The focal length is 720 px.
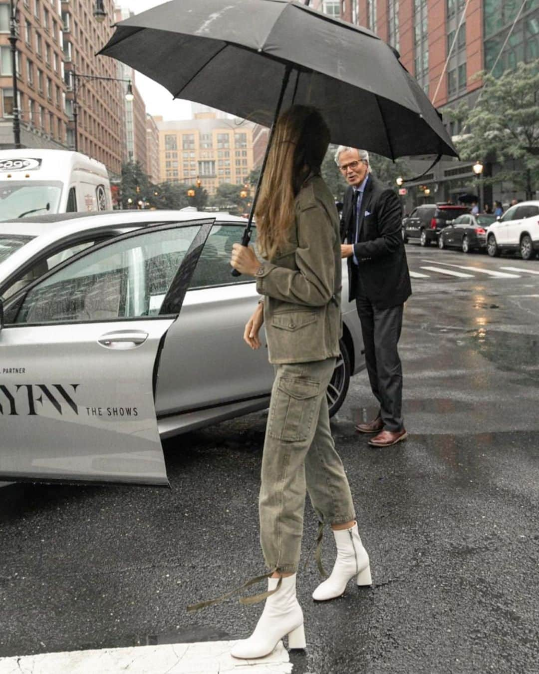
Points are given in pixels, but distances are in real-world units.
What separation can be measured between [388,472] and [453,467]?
16.7 inches

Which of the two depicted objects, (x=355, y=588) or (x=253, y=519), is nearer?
(x=355, y=588)

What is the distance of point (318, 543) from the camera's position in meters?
2.92

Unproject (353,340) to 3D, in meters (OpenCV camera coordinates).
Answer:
(0.63, 0.03, 5.39)

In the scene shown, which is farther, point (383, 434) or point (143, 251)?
point (383, 434)

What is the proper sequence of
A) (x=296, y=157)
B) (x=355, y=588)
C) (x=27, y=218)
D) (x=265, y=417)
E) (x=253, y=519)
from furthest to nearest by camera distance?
(x=265, y=417) > (x=27, y=218) > (x=253, y=519) > (x=355, y=588) > (x=296, y=157)

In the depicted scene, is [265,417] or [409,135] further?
[265,417]

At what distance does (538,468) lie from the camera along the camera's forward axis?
444 cm

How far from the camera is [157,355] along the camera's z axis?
10.7ft

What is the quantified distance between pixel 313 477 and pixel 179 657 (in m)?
0.83

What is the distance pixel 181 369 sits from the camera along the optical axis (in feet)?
14.0

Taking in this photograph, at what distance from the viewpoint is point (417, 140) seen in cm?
308

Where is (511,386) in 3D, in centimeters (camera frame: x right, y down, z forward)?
(225, 46, 667)

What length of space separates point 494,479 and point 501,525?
2.21 ft

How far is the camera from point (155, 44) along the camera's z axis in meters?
3.20

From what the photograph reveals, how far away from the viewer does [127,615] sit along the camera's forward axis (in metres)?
2.83

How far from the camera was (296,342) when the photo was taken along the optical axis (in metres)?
2.51

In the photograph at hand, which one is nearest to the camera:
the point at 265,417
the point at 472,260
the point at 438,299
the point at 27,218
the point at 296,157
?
the point at 296,157

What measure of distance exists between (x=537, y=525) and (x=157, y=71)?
9.48ft

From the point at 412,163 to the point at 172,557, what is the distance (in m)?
47.3

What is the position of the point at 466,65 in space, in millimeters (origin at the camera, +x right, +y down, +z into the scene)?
(12351, -17047, 45062)

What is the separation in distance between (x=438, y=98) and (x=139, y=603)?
5197cm

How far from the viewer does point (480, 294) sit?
45.8 ft
